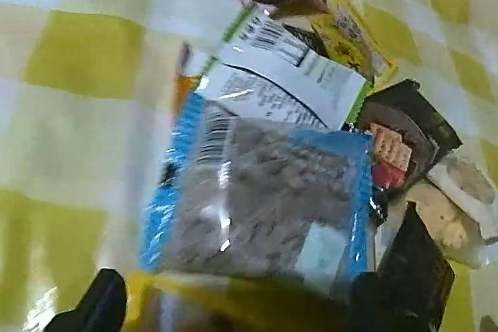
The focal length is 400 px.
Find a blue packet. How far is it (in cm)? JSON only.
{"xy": [255, 200], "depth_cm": 15.8}
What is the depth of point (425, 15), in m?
0.363
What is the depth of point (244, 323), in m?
0.161
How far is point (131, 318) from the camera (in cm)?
14.6
